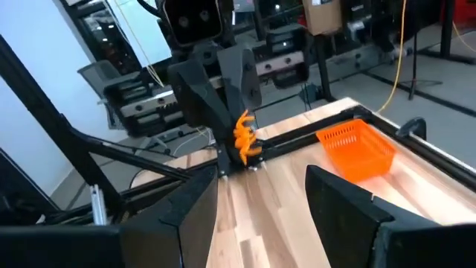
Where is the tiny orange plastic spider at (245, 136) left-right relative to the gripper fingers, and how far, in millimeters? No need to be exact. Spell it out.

Left by nine millimetres.

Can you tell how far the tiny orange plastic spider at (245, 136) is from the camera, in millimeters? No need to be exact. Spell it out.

One hundred fifty-three millimetres.

